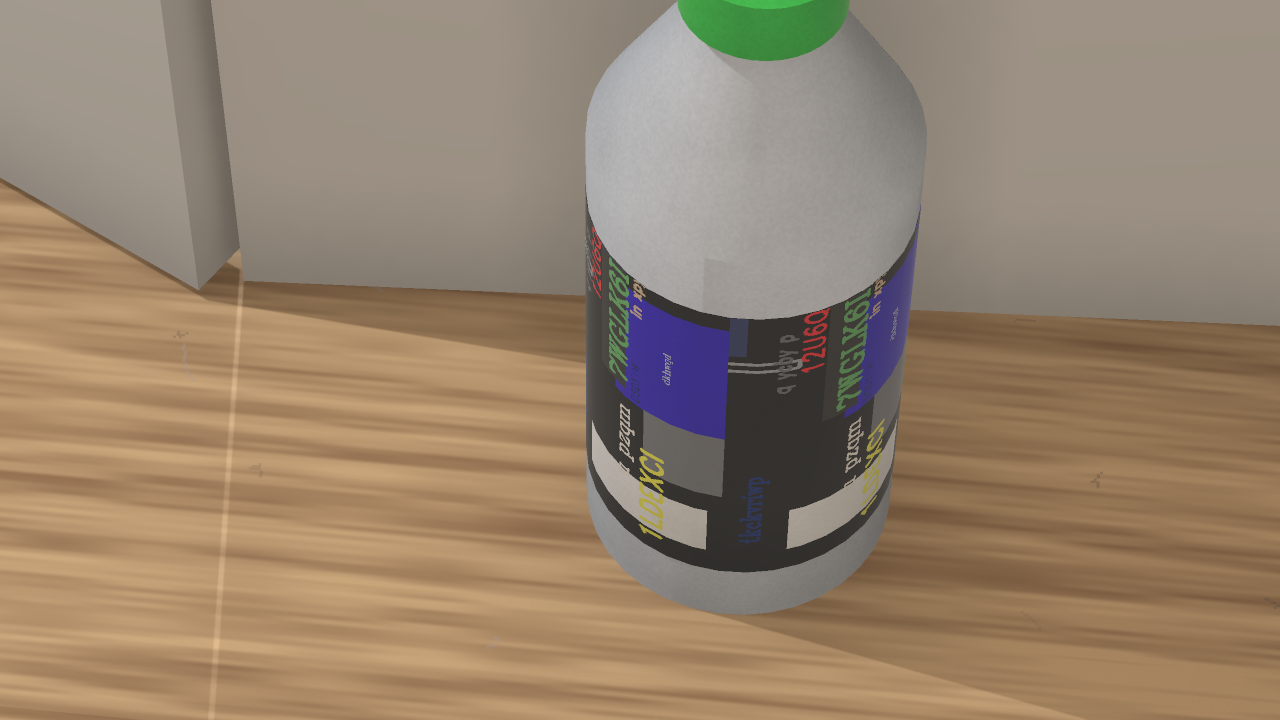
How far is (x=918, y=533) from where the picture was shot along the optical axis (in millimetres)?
769

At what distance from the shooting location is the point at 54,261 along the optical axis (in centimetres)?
80.9

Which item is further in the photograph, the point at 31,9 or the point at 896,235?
the point at 31,9

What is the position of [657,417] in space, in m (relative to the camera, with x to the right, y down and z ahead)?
(0.003, 0.011, 0.713)

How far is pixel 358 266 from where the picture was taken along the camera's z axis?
2.627ft

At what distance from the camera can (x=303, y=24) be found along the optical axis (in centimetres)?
74.2

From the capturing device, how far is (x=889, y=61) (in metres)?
0.684

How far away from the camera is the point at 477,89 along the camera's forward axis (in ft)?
2.476

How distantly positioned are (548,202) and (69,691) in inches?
5.47

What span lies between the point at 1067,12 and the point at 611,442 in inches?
4.72

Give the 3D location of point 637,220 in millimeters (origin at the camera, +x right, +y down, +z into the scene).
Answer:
(0, -25, 673)

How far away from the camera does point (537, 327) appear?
800mm

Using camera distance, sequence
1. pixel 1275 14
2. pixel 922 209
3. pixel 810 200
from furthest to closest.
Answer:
pixel 922 209
pixel 1275 14
pixel 810 200

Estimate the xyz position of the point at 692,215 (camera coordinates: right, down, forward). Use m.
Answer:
(0.009, -0.025, 0.667)

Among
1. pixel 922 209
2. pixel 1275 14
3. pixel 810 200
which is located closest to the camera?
pixel 810 200

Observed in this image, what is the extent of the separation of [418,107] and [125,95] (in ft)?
0.193

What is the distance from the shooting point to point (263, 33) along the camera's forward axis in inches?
29.31

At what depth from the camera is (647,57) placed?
0.672 m

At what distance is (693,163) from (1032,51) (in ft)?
0.337

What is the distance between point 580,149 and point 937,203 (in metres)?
0.074

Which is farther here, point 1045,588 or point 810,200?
point 1045,588

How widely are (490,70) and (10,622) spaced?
0.144 metres
